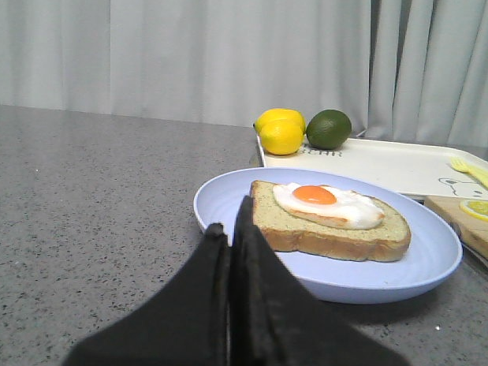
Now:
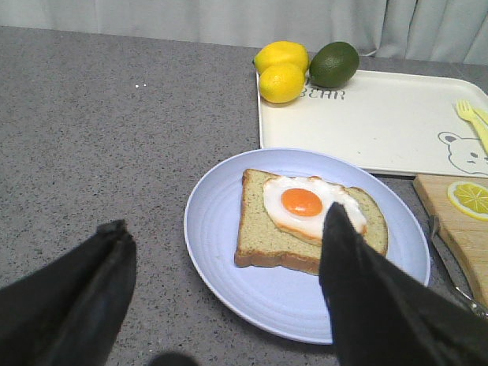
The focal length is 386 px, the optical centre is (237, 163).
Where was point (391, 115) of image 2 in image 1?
[389, 166]
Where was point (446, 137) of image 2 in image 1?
[447, 181]
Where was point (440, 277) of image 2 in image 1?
[473, 271]
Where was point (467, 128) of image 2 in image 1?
[466, 177]
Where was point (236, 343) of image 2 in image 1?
hidden
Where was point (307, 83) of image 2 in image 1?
[305, 146]
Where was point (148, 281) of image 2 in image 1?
[153, 261]
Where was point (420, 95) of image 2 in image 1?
[413, 157]
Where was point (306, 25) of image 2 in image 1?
[299, 108]
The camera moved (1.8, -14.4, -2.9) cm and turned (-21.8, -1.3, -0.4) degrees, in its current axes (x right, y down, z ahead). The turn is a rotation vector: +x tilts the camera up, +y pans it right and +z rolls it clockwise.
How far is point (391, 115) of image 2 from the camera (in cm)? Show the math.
Same point in image 1: (389, 166)
Lens distortion: small
Without the rotation = (389, 166) rotated by (21.8, 1.3, 0.4) degrees = (411, 13)
Parallax in y = 13 - 115 = -102 px
Pixels from centre = 13 - 163 = -150 px
Depth = (focal length * move down - pixels from centre * move ahead) / parallax = (386 * (-14.4) - (-150) * (-2.9)) / (-102) = (-5558.4 - 435) / (-102) = -5993.4 / (-102) = 58.8 cm
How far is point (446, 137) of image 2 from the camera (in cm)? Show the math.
Same point in image 1: (447, 181)
Lens distortion: small
Without the rotation = (447, 181) rotated by (21.8, 1.3, 0.4) degrees = (471, 30)
Parallax in y = 30 - 137 = -107 px
Pixels from centre = 30 - 163 = -133 px
Depth = (focal length * move down - pixels from centre * move ahead) / parallax = (386 * (-14.4) - (-133) * (-2.9)) / (-107) = (-5558.4 - 385.7) / (-107) = -5944.1 / (-107) = 55.6 cm
